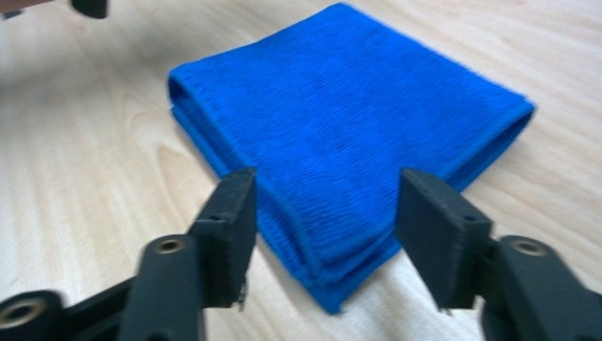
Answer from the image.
Query: Along the viewing direction, how far away is the cloth near x=341, y=112, in millimetres? Format: JSON
Result: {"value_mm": 166}
Query: Along the viewing direction, how far away is point x=66, y=108, in millimetres? Format: JSON
Result: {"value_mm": 233}
Query: Along the viewing direction, how far away is point x=256, y=118, in millimetres? Format: JSON
Result: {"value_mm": 161}
Query: Along the viewing direction, how far away is point x=325, y=301, in millimetres? Format: JSON
Result: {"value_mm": 124}
Query: Along the viewing direction, how far away is point x=438, y=47, in millimetres? Format: JSON
Result: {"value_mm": 220}
Query: Along the viewing direction, how far away is point x=568, y=29, in millimetres? Format: JSON
Result: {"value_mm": 213}
